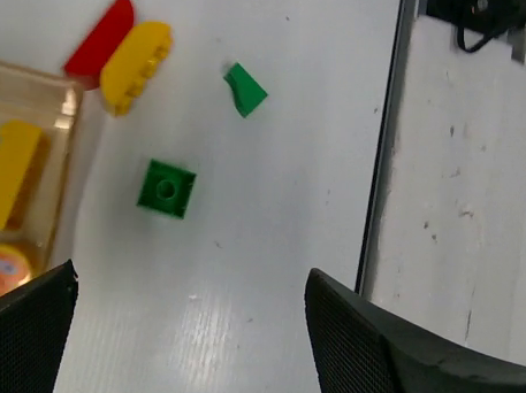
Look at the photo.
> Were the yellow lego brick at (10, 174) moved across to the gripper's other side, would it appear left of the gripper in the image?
no
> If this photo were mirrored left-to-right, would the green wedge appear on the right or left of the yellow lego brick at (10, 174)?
left
